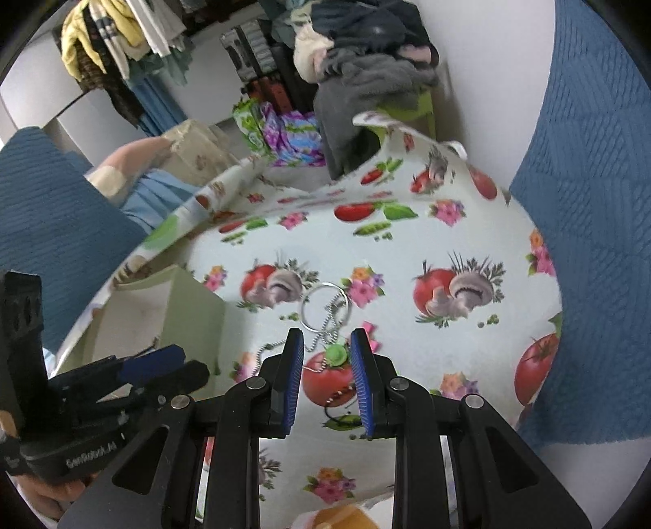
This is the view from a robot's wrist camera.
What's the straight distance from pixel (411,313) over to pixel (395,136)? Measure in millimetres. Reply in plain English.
The distance is about 453 mm.

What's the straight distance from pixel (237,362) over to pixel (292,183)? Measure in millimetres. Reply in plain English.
The distance is about 1001 mm.

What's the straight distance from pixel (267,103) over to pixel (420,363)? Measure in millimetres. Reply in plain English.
The distance is about 1508 mm.

